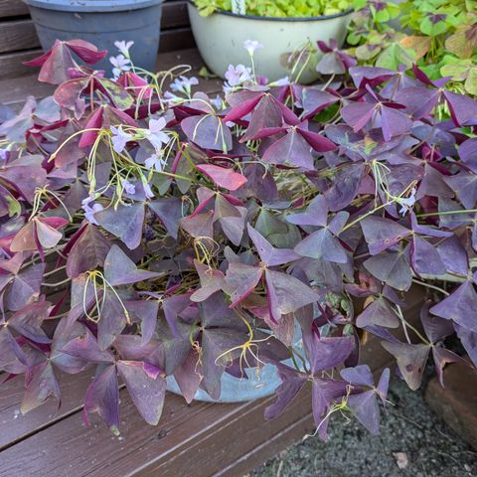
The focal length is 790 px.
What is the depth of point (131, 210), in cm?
62.4
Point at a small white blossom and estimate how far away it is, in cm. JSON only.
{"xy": [157, 133], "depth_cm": 59.3}
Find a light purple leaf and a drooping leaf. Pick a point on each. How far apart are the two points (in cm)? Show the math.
Light purple leaf: pixel (124, 269), depth ≈ 60.8 cm
Drooping leaf: pixel (144, 388), depth ≈ 61.1 cm
Offset in the image plane ≈ 9.3 cm
Depth offset = 61.1 − 60.8 = 0.3 cm
Distance = √(offset in the image plane² + depth offset²) = √(9.3² + 0.3²) = 9.3 cm
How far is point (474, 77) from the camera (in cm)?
85.2
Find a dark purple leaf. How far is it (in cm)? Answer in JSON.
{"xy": [103, 398], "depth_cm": 62.8}
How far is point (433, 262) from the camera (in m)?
0.626
